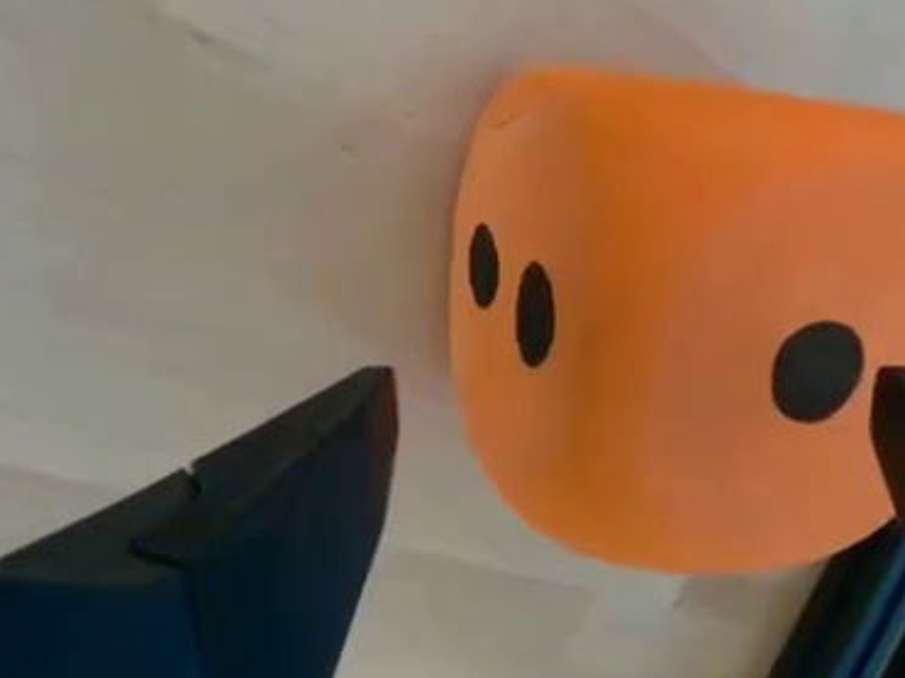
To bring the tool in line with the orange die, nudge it right.
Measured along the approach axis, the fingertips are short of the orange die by 0.012 meters.
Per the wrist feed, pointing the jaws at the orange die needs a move up.
